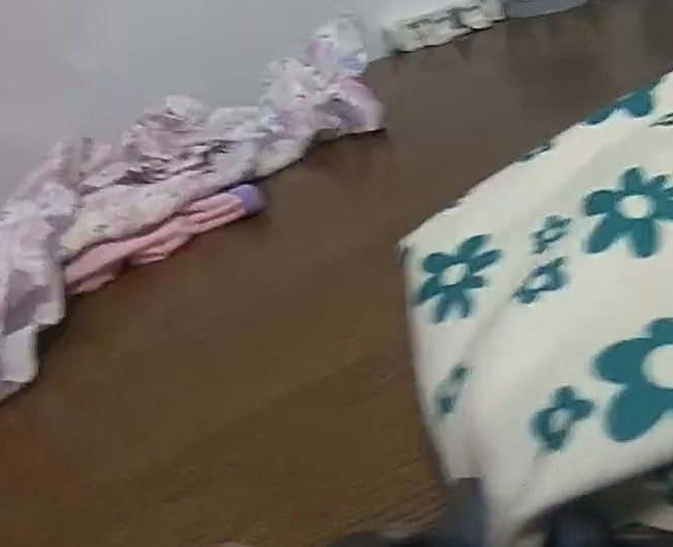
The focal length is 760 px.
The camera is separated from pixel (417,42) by 673 mm.
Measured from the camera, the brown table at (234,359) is 305 mm away.
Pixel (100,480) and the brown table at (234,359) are 74 mm apart.
